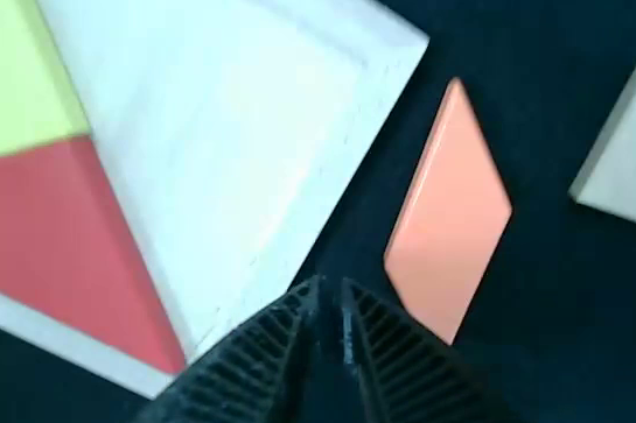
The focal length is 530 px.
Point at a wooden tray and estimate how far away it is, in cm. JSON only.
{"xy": [383, 41], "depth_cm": 12.8}
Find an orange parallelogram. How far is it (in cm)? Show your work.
Position in the image: (449, 216)
Edge pixels: (407, 194), (503, 230)
Apparent span = √((503 − 407)² + (230 − 194)²) = 103 px
Actual span ≈ 2.8 cm
Depth = focal length × actual span / apparent span = 530 × 2.8 / 103 = 14.4 cm
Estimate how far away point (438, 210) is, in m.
0.142
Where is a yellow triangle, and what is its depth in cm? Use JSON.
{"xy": [27, 69], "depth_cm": 12.9}
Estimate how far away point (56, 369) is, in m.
0.162
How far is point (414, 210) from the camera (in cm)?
14.2
